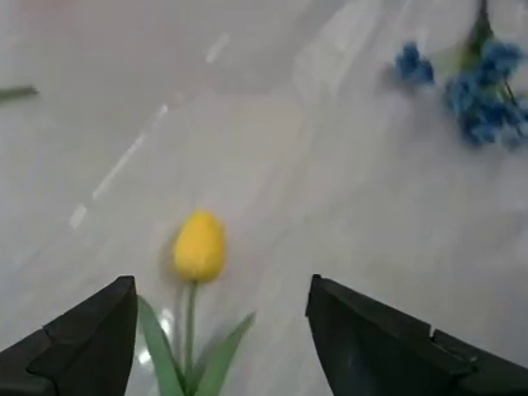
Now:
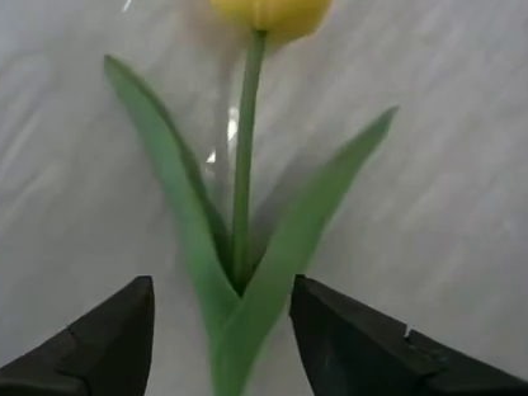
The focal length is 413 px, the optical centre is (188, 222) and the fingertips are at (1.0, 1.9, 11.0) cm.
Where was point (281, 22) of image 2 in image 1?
[203, 276]
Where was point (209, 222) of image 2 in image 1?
[174, 365]
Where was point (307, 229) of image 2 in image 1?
[221, 372]
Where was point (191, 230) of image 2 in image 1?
[163, 371]
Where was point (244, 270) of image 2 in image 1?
[191, 390]
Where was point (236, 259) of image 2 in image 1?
[186, 387]
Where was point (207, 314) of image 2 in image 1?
out of view
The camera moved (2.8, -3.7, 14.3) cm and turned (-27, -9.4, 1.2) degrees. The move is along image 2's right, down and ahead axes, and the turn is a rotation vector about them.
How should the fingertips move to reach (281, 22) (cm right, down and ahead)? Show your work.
Same point in image 1: (203, 276)
Lens distortion: small
Without the rotation = (203, 276) rotated by (27, 9.4, -1.2) degrees = (275, 73)
Shift in y = 73 - 22 = 51 px
Pixels from centre = 73 - 222 = -149 px
Depth = (focal length × move down - pixels from centre × move ahead) / shift = (413 × (-3.7) - (-149) × 14.3) / 51 = (-1528.1 - (-2130.7)) / 51 = 602.6 / 51 = 11.8 cm
Right of the camera = (x - centre x) × depth / focal length = (281 - 188) × 11.8 / 413 = 2.7 cm
Down from the camera = (y - centre y) × depth / focal length = (22 - 222) × 11.8 / 413 = -5.7 cm
From the fingertips = (right, down, depth) - fingertips = (2.7, -5.7, 11.8) - (1.0, 1.9, 11.0) = (1.7, -7.6, 0.8) cm
Between the fingers? no
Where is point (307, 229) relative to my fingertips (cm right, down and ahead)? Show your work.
Same point in image 1: (221, 372)
Lens distortion: too large to triangulate
Depth ≈ 14.6 cm
Right of the camera = (x - centre x) × depth / focal length = (307 - 188) × 14.6 / 413 = 4.2 cm
Down from the camera = (y - centre y) × depth / focal length = (229 - 222) × 14.6 / 413 = 0.2 cm
From the fingertips = (right, down, depth) - fingertips = (4.2, 0.2, 14.6) - (1.0, 1.9, 11.0) = (3.2, -1.7, 3.6) cm
Between the fingers? no
